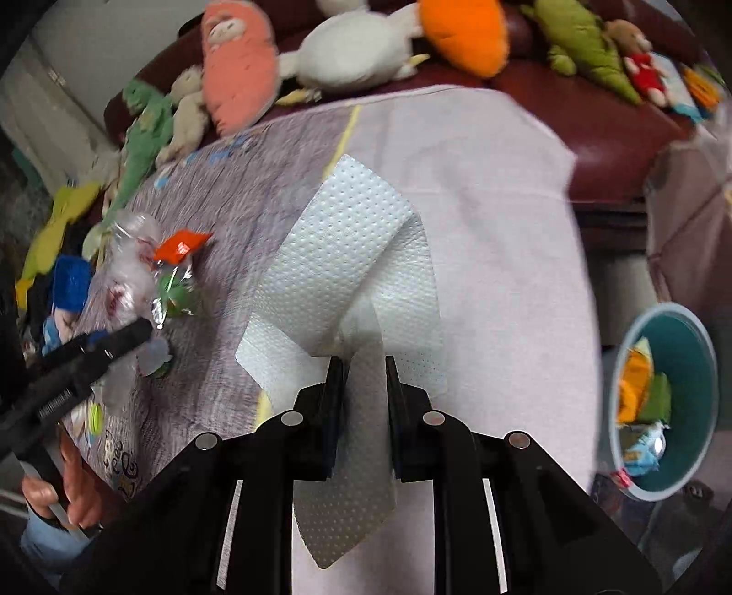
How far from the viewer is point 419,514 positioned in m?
0.146

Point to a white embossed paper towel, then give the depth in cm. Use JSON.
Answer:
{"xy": [347, 256], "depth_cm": 11.2}

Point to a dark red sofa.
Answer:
(608,133)

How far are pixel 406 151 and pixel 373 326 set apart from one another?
0.839ft

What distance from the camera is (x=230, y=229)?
334 millimetres

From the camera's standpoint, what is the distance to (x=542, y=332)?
0.178 m

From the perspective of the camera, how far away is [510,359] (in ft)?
0.584

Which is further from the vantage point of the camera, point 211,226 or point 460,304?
point 211,226

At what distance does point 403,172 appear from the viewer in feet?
0.932

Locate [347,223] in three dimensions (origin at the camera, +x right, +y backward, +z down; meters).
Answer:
(-0.006, -0.110, -0.028)

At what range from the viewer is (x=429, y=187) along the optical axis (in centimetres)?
26.5

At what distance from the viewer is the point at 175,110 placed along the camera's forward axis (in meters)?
0.691

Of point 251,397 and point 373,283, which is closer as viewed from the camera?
point 373,283

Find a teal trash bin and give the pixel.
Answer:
(663,407)

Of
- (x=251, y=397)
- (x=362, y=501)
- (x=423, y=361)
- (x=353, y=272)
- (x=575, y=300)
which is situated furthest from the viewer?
(x=251, y=397)

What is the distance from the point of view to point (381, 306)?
130 millimetres

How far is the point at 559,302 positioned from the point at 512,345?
56mm

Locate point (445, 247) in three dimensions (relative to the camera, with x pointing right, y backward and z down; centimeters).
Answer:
(7.2, -23.1, -4.0)

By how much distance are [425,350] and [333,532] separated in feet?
0.309

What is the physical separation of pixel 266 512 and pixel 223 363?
233 mm
